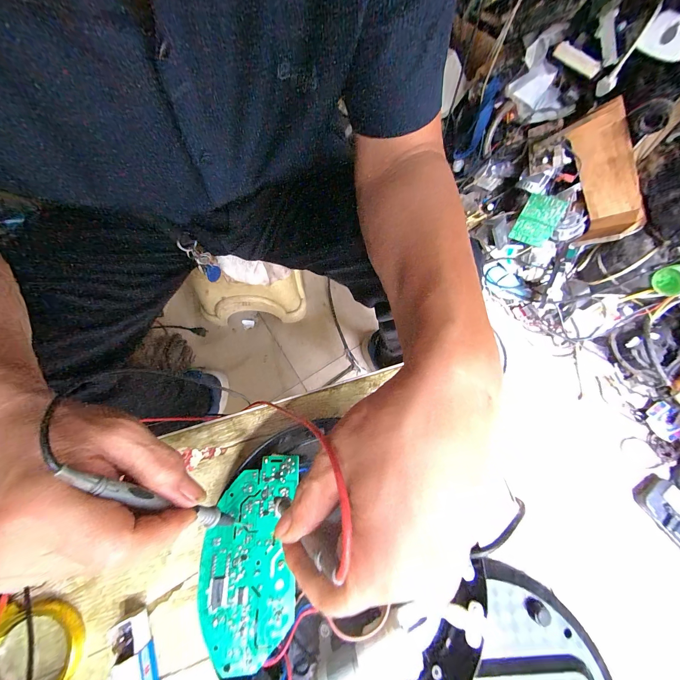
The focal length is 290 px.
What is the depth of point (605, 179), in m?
0.695
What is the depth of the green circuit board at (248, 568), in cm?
23.5
